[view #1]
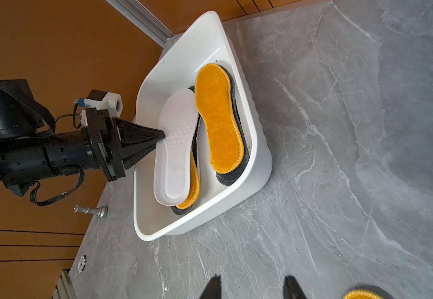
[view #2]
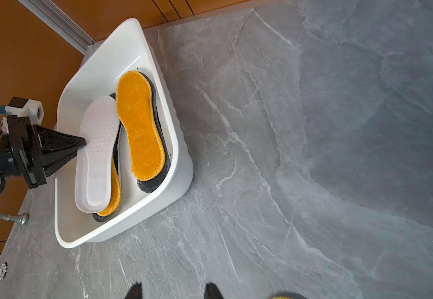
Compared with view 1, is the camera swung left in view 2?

No.

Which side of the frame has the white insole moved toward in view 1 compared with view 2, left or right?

Right.

